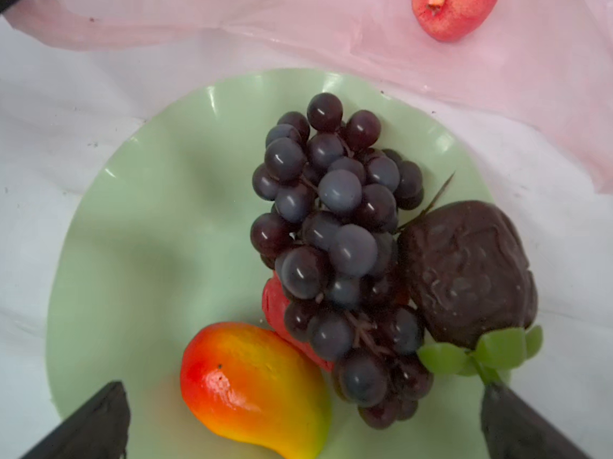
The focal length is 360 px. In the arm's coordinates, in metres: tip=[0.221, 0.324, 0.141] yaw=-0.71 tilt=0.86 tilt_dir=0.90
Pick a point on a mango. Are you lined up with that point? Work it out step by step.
Mango: pixel (253, 389)
Where the gripper would land if lowered straight down: (304, 382)
Error right in the image ≈ -0.024 m
Error up in the image ≈ -0.002 m
Image right, in the arm's axes = (cos(yaw), sin(yaw)) = (cos(-0.71), sin(-0.71)) = (0.758, -0.652)
Image up, in the arm's axes = (-sin(yaw), cos(yaw)) = (0.652, 0.758)
Move = error right * image right + error up * image up = -0.024 * (0.758, -0.652) + (-0.002) * (0.652, 0.758) = (-0.019, 0.014) m
Target = tip + move = (0.221, 0.324) + (-0.019, 0.014) = (0.202, 0.338) m
Length of the move = sqrt((-0.019)^2 + 0.014^2) = 0.024 m
Lined up (within 0.02 m)? 0.024 >= 0.02, so no
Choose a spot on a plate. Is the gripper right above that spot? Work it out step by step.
Plate: pixel (145, 204)
Where the gripper would land if lowered straight down: (304, 382)
Error right in the image ≈ -0.090 m
Error up in the image ≈ 0.086 m
Image right, in the arm's axes = (cos(yaw), sin(yaw)) = (cos(-0.71), sin(-0.71)) = (0.758, -0.652)
Image up, in the arm's axes = (-sin(yaw), cos(yaw)) = (0.652, 0.758)
Move = error right * image right + error up * image up = -0.090 * (0.758, -0.652) + 0.086 * (0.652, 0.758) = (-0.012, 0.124) m
Target = tip + move = (0.221, 0.324) + (-0.012, 0.124) = (0.209, 0.448) m
Length of the move = sqrt((-0.012)^2 + 0.124^2) = 0.125 m
Lined up (within 0.02 m)? 0.125 >= 0.02, so no
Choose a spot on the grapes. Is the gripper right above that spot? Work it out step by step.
Grapes: pixel (341, 241)
Where the gripper would land if lowered straight down: (304, 382)
Error right in the image ≈ 0.015 m
Error up in the image ≈ 0.047 m
Image right, in the arm's axes = (cos(yaw), sin(yaw)) = (cos(-0.71), sin(-0.71)) = (0.758, -0.652)
Image up, in the arm's axes = (-sin(yaw), cos(yaw)) = (0.652, 0.758)
Move = error right * image right + error up * image up = 0.015 * (0.758, -0.652) + 0.047 * (0.652, 0.758) = (0.042, 0.026) m
Target = tip + move = (0.221, 0.324) + (0.042, 0.026) = (0.263, 0.350) m
Length of the move = sqrt(0.042^2 + 0.026^2) = 0.049 m
Lined up (within 0.02 m)? 0.049 >= 0.02, so no
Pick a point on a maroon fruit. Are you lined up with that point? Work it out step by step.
Maroon fruit: pixel (468, 271)
Where the gripper would land if lowered straight down: (304, 382)
Error right in the image ≈ 0.063 m
Error up in the image ≈ 0.038 m
Image right, in the arm's axes = (cos(yaw), sin(yaw)) = (cos(-0.71), sin(-0.71)) = (0.758, -0.652)
Image up, in the arm's axes = (-sin(yaw), cos(yaw)) = (0.652, 0.758)
Move = error right * image right + error up * image up = 0.063 * (0.758, -0.652) + 0.038 * (0.652, 0.758) = (0.073, -0.012) m
Target = tip + move = (0.221, 0.324) + (0.073, -0.012) = (0.294, 0.312) m
Length of the move = sqrt(0.073^2 + (-0.012)^2) = 0.074 m
Lined up (within 0.02 m)? 0.074 >= 0.02, so no
